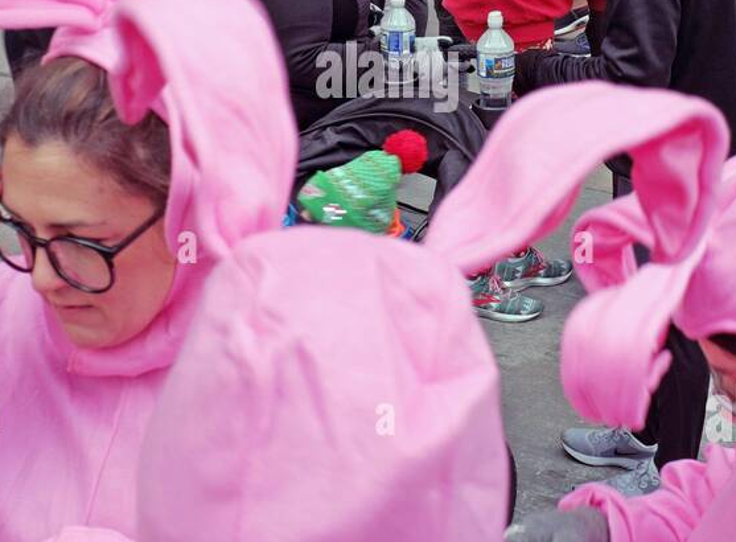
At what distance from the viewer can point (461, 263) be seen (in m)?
1.12

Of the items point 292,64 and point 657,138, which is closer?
point 657,138

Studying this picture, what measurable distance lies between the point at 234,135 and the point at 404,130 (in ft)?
10.7

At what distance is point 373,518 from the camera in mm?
1036

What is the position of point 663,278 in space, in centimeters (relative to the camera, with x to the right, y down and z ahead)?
(27, 1, 138)

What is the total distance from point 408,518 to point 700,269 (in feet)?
2.18

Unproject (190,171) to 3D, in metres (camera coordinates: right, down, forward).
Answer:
(-0.14, -0.08, 1.21)

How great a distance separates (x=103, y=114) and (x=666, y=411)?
2649 mm

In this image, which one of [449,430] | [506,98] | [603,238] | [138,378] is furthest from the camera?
[506,98]

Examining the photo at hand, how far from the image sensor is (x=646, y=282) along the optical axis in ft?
4.56

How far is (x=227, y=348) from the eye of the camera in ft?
3.44

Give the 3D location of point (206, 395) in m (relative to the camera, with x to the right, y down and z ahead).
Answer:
(-0.11, 0.08, 1.06)

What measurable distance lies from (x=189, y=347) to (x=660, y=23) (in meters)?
3.04

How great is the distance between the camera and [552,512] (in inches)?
83.2

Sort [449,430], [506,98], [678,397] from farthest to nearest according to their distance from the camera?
[506,98], [678,397], [449,430]

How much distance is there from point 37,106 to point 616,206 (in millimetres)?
697

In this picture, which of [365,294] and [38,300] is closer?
[365,294]

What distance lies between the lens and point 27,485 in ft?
6.29

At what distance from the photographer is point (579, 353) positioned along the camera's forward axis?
54.8 inches

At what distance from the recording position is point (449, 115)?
4630 millimetres

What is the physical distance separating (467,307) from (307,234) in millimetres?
126

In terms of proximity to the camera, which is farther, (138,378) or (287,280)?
(138,378)

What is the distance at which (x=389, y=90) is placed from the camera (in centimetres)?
475
